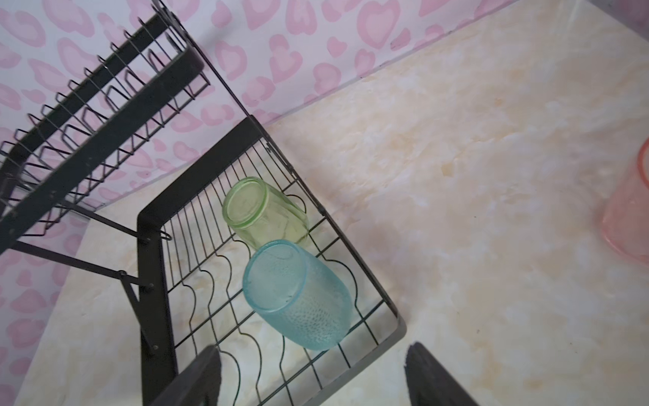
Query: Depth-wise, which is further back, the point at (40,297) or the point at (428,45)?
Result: the point at (40,297)
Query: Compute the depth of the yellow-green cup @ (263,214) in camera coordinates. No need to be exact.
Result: 11 in
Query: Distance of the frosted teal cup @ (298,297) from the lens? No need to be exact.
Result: 7 in
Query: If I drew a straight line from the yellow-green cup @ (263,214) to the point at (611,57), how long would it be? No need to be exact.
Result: 18 in
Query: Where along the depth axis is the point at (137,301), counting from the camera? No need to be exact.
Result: 13 in
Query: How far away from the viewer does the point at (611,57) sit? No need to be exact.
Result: 13 in
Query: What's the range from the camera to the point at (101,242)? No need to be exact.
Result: 24 in
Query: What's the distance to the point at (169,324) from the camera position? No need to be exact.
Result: 14 in
